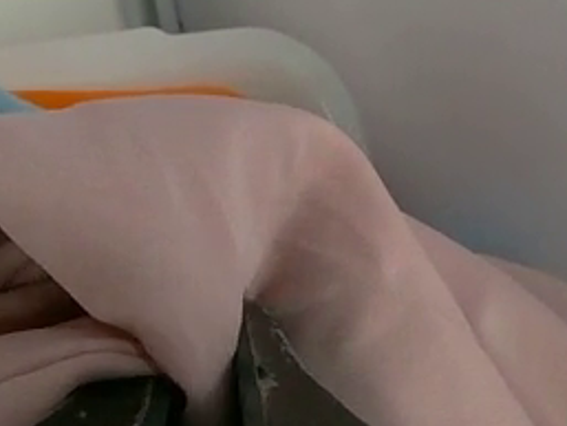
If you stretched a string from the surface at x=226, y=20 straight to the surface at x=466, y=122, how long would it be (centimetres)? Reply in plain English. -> The actual distance between the surface at x=226, y=20 and the surface at x=466, y=122 is close to 15.4 centimetres.
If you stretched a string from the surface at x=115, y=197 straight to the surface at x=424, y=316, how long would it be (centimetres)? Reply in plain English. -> The actual distance between the surface at x=115, y=197 and the surface at x=424, y=316 is close to 5.6 centimetres.
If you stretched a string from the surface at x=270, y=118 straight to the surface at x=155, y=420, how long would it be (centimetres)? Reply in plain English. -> The actual distance between the surface at x=270, y=118 and the surface at x=155, y=420 is close to 6.2 centimetres.
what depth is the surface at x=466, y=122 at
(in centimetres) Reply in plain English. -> From the viewpoint of this photo, the surface at x=466, y=122 is 28.1 centimetres away.
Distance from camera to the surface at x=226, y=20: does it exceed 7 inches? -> Yes
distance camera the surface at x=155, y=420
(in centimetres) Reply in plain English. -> In this image, the depth of the surface at x=155, y=420 is roughly 9.3 centimetres.
